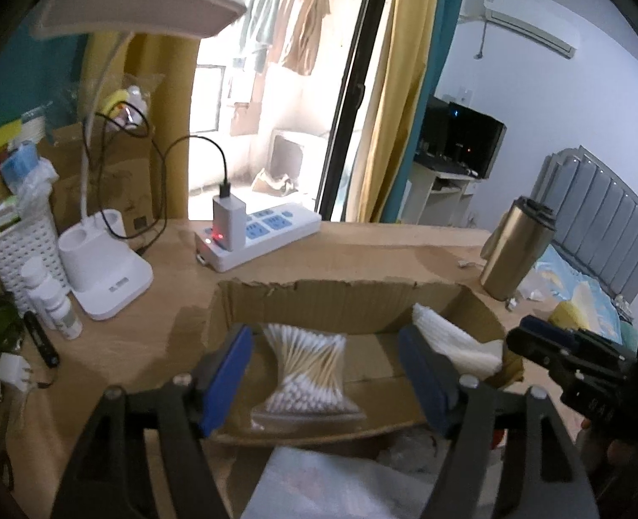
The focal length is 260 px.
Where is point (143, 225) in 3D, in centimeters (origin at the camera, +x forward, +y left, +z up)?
(32.8, 26.9, 5.2)

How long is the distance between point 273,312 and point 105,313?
18.7 cm

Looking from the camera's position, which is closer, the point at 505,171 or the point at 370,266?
the point at 370,266

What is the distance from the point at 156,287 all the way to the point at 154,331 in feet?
0.21

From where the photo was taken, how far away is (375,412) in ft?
0.62

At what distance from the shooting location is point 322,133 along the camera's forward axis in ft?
6.73

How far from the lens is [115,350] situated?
0.18 metres

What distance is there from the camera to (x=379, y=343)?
0.26 m

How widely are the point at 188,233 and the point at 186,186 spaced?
0.15m

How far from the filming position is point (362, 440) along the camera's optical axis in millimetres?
173

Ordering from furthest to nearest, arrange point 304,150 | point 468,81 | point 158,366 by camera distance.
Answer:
point 304,150
point 468,81
point 158,366

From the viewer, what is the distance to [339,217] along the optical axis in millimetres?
1461

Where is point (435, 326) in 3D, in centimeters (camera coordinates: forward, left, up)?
(22.3, -11.1, -6.4)

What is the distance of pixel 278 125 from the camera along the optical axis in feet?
7.28

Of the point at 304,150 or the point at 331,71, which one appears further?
the point at 304,150

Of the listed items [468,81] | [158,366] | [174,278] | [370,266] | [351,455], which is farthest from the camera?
[468,81]

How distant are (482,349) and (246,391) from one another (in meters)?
0.21

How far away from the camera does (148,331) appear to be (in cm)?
21.1

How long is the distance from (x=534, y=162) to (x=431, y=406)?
223.6 centimetres

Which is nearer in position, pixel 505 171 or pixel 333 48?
pixel 333 48

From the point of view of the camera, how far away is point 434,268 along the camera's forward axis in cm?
39.7

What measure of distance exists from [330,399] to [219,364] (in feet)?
0.39

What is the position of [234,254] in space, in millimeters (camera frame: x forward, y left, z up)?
(303, 102, 6)
